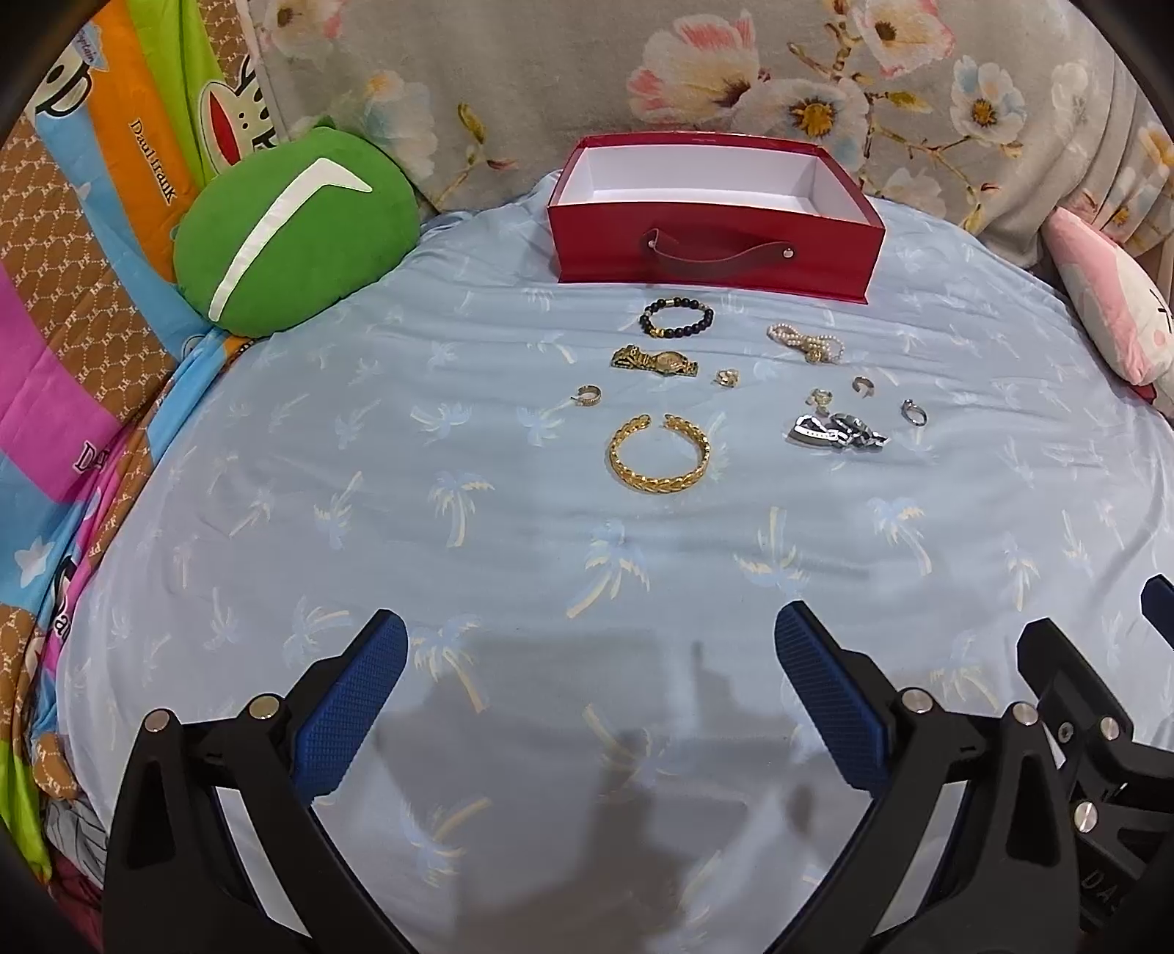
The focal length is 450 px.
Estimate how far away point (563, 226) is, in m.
0.381
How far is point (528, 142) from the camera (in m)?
0.503
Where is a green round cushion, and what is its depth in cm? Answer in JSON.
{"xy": [294, 232], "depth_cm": 42.2}
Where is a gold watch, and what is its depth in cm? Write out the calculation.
Location: (655, 362)
Edge pixels: (613, 355), (698, 368)
Size in pixels = √((698 − 613)² + (368 − 355)²) = 86 px
Physical size ≈ 6.4 cm
Distance from the camera = focal length × physical size / size in pixels = 450 × 6.4 / 86 = 33.5 cm
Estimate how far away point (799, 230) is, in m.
0.337
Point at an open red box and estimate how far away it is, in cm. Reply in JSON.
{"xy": [716, 254], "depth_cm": 38.0}
